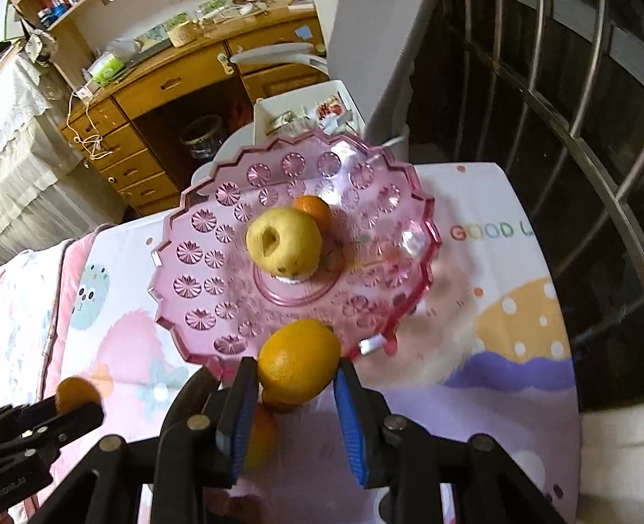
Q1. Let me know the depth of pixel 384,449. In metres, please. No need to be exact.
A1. Looks like 0.07 metres.

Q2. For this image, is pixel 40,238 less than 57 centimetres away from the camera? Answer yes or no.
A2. no

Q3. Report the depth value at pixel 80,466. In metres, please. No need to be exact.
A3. I'd estimate 0.04 metres.

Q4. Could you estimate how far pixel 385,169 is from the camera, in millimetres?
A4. The depth is 289 millimetres.

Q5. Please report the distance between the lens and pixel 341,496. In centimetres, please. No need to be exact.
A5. The camera is 20 centimetres from pixel 341,496.

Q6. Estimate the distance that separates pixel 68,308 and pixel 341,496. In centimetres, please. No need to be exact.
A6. Roughly 71 centimetres.

